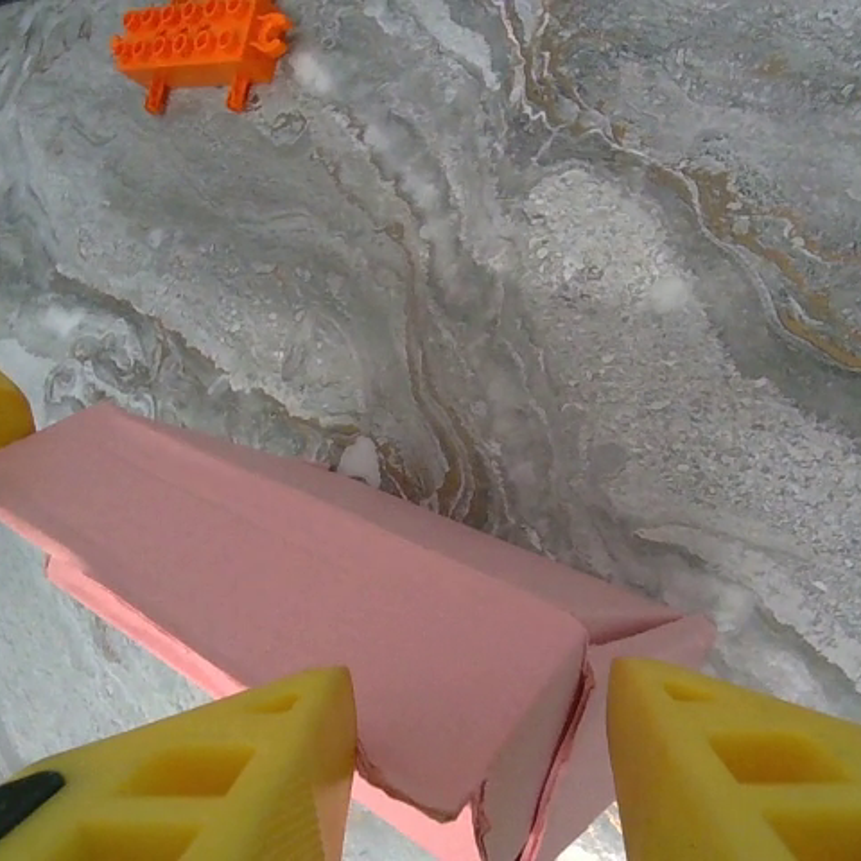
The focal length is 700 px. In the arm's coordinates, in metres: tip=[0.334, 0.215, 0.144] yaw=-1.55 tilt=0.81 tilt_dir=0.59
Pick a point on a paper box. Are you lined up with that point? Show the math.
Paper box: pixel (311, 610)
Where the gripper would land if lowered straight down: (520, 685)
Offset right in the picture ≈ -0.040 m
Offset up in the picture ≈ 0.011 m
Picture right, in the arm's axes = (cos(yaw), sin(yaw)) = (cos(-1.55), sin(-1.55)) = (0.021, -1.000)
Picture up, in the arm's axes = (-sin(yaw), cos(yaw)) = (1.000, 0.021)
Move = offset right × picture right + offset up × picture up = -0.040 × (0.021, -1.000) + 0.011 × (1.000, 0.021) = (0.010, 0.040) m
New position = tip + move = (0.334, 0.215) + (0.010, 0.040) = (0.344, 0.255) m
Length of the move = √(0.010² + 0.040²) = 0.041 m
Lined up (within 0.02 m)? 0.041 ≥ 0.02, so no
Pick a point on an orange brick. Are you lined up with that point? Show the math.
Orange brick: pixel (205, 40)
Where the gripper would land if lowered straight down: (520, 685)
Offset right in the picture ≈ -0.195 m
Offset up in the picture ≈ 0.263 m
Picture right, in the arm's axes = (cos(yaw), sin(yaw)) = (cos(-1.55), sin(-1.55)) = (0.021, -1.000)
Picture up, in the arm's axes = (-sin(yaw), cos(yaw)) = (1.000, 0.021)
Move = offset right × picture right + offset up × picture up = -0.195 × (0.021, -1.000) + 0.263 × (1.000, 0.021) = (0.259, 0.201) m
New position = tip + move = (0.334, 0.215) + (0.259, 0.201) = (0.593, 0.416) m
Length of the move = √(0.259² + 0.201²) = 0.328 m
Lined up (within 0.02 m)? 0.328 ≥ 0.02, so no
